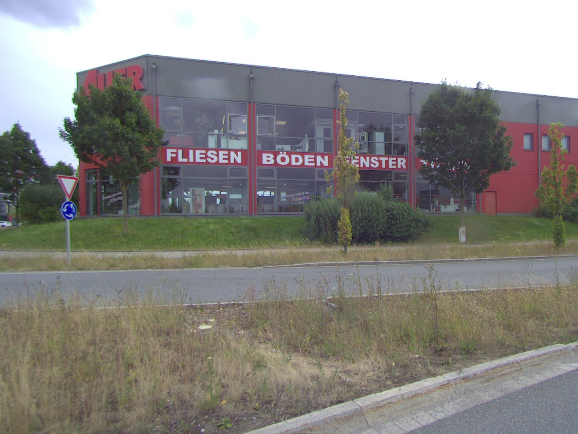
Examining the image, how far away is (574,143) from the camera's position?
3333 centimetres

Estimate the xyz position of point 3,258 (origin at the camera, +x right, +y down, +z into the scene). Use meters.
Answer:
(-9.90, 1.38, 12.91)

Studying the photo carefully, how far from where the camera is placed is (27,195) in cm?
2643

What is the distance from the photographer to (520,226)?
24637mm

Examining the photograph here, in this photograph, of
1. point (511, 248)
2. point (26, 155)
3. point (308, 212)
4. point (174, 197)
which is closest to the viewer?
point (511, 248)

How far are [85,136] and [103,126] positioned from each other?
968mm

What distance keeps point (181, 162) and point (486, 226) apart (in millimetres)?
22113

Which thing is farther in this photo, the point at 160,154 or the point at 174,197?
the point at 174,197

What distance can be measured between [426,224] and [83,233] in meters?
19.0

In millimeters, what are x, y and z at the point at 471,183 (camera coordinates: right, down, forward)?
(11697, -2043, 22225)

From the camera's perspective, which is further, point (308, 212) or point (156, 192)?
point (156, 192)

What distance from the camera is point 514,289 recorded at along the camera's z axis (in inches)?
277

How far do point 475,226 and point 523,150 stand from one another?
13.2 metres

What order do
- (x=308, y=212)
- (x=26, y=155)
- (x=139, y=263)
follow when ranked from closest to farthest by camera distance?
(x=139, y=263) → (x=308, y=212) → (x=26, y=155)

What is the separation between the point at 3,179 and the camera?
98.6ft

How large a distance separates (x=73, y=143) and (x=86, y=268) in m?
10.1

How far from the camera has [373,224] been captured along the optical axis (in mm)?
18938

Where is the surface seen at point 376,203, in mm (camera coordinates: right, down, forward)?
(4900, -715, 19536)

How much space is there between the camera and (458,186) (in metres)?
23.9

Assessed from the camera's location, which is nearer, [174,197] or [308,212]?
[308,212]

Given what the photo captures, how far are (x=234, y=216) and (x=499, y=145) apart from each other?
17.1 m

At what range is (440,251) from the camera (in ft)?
43.1

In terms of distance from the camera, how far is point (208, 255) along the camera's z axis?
13.1m
